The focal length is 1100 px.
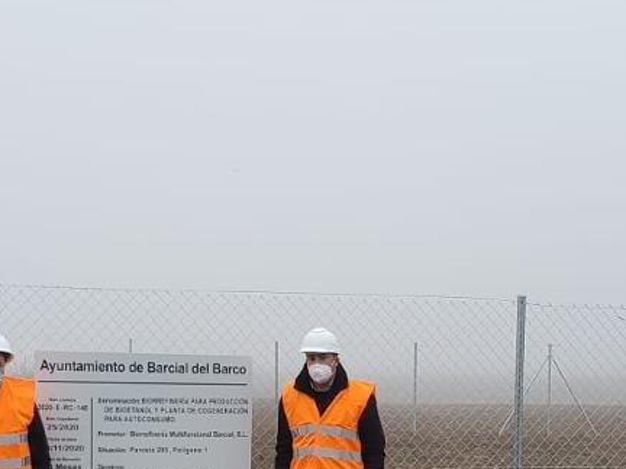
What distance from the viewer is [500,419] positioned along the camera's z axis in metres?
28.1

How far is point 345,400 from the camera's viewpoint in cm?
621

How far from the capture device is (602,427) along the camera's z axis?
25.7 metres

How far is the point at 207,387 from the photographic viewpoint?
659 centimetres

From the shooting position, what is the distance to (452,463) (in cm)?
1830

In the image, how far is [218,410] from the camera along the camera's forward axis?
6.59 m

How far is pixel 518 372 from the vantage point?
6488mm

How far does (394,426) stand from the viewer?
24750 millimetres

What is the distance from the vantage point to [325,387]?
626cm
